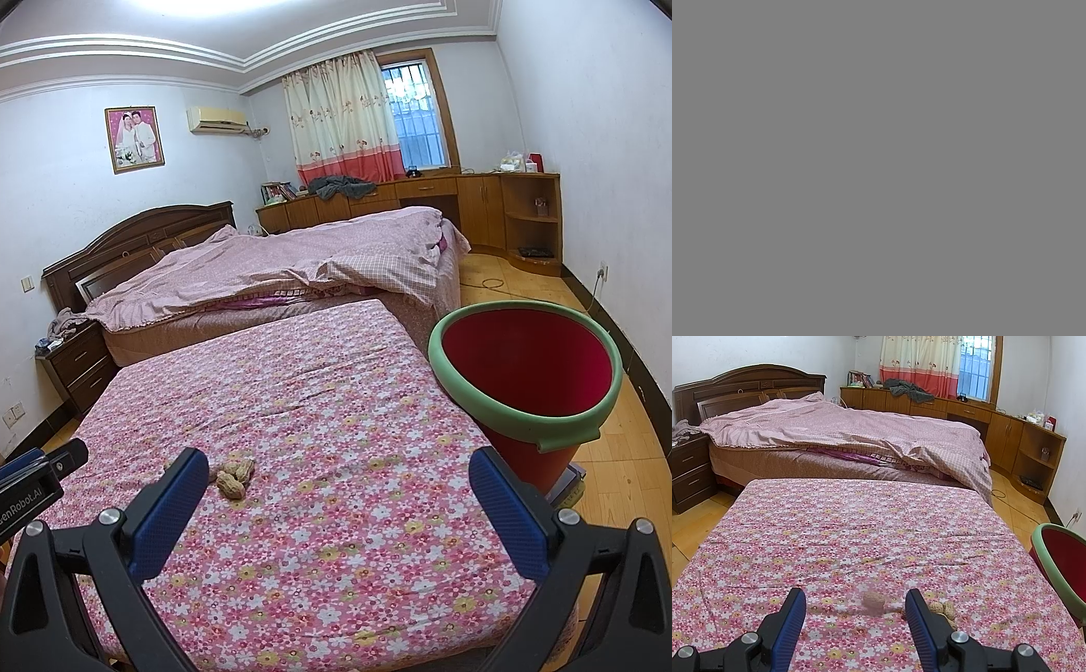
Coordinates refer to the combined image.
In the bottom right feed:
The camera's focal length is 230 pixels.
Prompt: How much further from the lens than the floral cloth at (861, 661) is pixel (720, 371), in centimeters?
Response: 135 centimetres

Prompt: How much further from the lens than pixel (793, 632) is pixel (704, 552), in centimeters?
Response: 19 centimetres

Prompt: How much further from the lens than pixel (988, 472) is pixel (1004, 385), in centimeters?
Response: 173 centimetres

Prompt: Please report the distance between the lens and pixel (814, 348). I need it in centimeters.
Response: 255 centimetres

